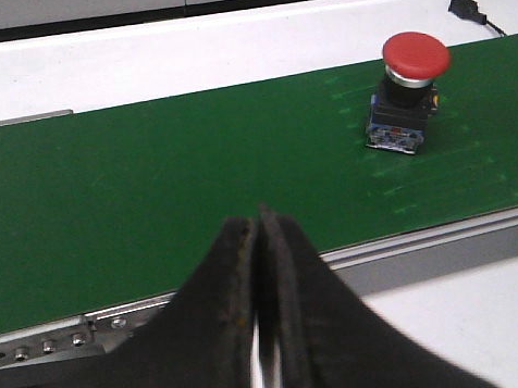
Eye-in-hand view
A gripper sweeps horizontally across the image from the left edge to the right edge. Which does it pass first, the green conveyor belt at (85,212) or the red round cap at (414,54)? the green conveyor belt
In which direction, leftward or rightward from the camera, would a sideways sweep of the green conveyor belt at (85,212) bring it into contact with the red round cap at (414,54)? rightward
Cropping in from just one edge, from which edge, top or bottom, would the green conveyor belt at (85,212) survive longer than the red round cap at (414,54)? top
